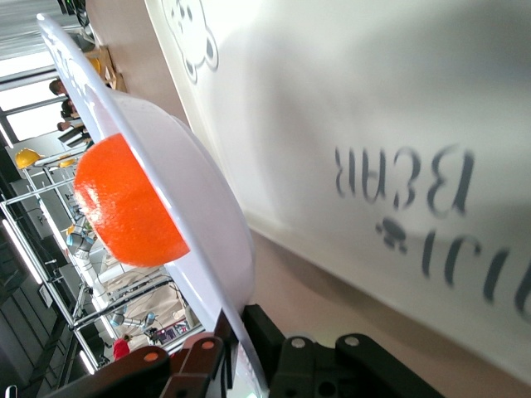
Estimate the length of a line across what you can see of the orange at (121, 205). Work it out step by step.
Physical size ≈ 6.7 cm
Edges: (89, 149), (156, 266)
Apparent size = √((156 − 89)² + (266 − 149)²) = 135 px
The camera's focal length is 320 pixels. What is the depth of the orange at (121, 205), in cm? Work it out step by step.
Depth = focal length × physical size ÷ apparent size = 320 × 6.7 ÷ 135 = 15.9 cm
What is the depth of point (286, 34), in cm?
17.7
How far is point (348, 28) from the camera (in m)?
0.139
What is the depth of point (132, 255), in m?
0.160
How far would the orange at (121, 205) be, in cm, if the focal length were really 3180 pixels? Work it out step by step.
Depth = focal length × physical size ÷ apparent size = 3180 × 6.7 ÷ 135 = 157.8 cm
